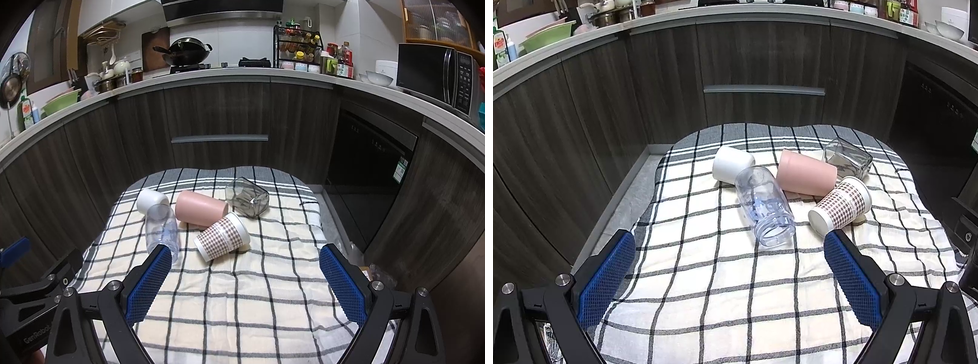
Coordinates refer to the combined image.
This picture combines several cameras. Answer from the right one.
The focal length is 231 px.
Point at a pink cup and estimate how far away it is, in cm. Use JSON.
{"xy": [805, 176], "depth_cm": 38.1}
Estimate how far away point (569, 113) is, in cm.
68.4
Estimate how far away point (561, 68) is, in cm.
60.2
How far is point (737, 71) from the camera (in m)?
1.012
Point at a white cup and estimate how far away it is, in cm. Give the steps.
Pixel: (732, 163)
Edges: (728, 183), (738, 148)
Apparent span = sqrt((738 - 728)^2 + (183 - 148)^2) = 36 px
Real span: about 6.6 cm
Distance from the camera = focal length * real span / apparent span = 231 * 6.6 / 36 = 42.3 cm
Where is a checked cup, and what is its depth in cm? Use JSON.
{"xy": [840, 207], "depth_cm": 31.6}
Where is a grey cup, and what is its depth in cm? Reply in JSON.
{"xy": [850, 159], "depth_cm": 45.9}
